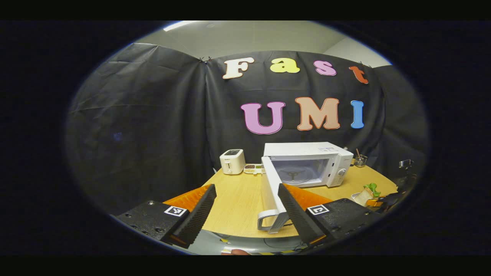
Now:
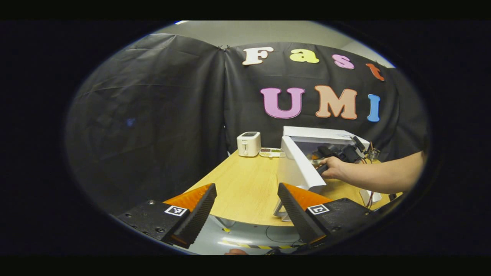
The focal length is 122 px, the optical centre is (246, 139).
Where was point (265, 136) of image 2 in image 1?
[248, 151]
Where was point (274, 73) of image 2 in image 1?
[254, 87]
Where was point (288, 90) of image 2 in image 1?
[268, 105]
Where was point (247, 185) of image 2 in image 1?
[232, 204]
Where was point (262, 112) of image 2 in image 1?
[244, 129]
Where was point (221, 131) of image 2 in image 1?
[204, 150]
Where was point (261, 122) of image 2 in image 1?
[243, 139]
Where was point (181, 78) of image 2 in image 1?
[161, 97]
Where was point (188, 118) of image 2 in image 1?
[170, 138]
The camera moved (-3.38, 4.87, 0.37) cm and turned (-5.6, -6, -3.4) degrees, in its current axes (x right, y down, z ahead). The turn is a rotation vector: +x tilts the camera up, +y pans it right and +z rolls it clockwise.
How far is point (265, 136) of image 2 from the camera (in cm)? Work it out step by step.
Match in image 1: (248, 151)
Lens distortion: small
Corrected for the turn = (248, 151) rotated by (5.6, 6, 3.4) degrees = (260, 140)
Disparity in x = 260 − 265 = -5 px, too small to triangulate
Estimated depth ≈ 94.1 cm
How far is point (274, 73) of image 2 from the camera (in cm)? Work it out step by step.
Match in image 1: (254, 87)
Lens distortion: too large to triangulate
Estimated depth ≈ 74.7 cm
